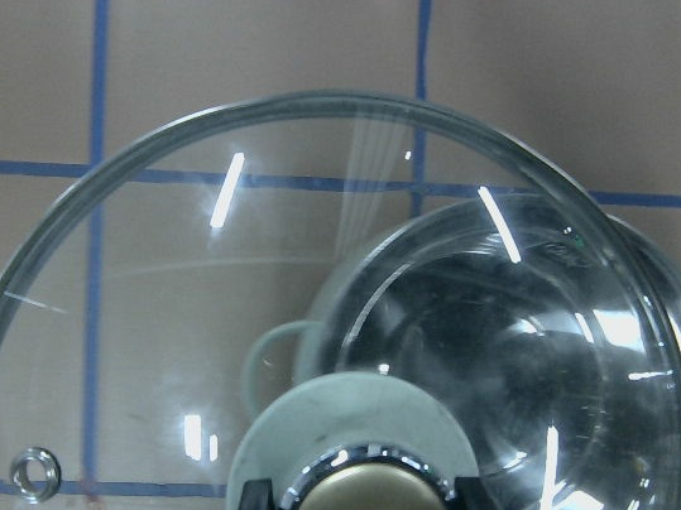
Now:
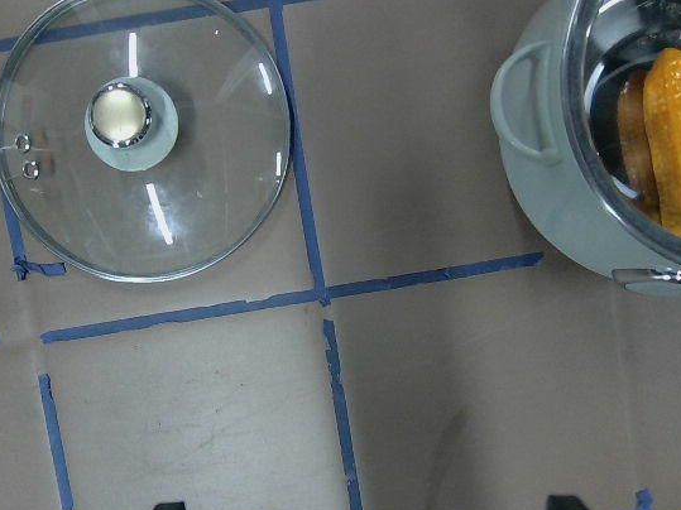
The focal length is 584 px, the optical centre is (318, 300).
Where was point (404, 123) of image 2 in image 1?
[211, 324]
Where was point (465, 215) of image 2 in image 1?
hidden
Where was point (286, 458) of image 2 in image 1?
out of view
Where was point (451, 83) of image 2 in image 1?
[268, 294]
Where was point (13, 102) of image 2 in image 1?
out of view
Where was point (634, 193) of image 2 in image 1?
hidden
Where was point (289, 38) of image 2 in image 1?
[107, 213]
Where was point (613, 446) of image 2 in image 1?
out of view
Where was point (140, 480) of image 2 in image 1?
out of view
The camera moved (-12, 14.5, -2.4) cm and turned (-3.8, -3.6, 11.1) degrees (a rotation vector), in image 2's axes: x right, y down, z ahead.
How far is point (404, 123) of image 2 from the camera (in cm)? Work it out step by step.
Match in image 1: (211, 324)
Lens distortion: small
Corrected for the turn = (211, 324) rotated by (3.8, 3.6, -11.1) degrees = (251, 302)
Parallax in y = 302 − 123 = 179 px
Pixels from centre = 302 − 300 = 2 px
Depth = (focal length × move down − pixels from centre × move ahead) / parallax = (584 × 14.5 − 2 × (-2.4)) / 179 = (8468 − (-4.8)) / 179 = 8472.8 / 179 = 47.3 cm
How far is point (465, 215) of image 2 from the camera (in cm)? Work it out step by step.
Match in image 1: hidden, so can't triangulate
Depth by eye ≈ 47.6 cm
